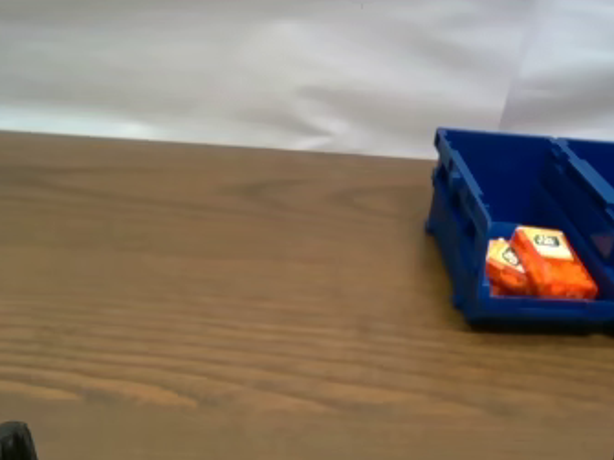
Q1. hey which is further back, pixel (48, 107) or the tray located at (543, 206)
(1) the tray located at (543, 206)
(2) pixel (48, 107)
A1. 2

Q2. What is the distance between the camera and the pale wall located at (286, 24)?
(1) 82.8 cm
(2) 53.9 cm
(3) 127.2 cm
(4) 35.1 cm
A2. 2

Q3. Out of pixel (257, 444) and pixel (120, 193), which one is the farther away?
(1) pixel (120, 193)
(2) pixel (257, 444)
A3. 1

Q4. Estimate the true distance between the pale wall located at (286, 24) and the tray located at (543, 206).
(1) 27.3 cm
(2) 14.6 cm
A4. 1

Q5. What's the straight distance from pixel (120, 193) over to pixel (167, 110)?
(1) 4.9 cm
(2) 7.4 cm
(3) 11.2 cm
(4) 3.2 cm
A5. 3

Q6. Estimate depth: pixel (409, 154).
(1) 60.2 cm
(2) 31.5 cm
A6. 1

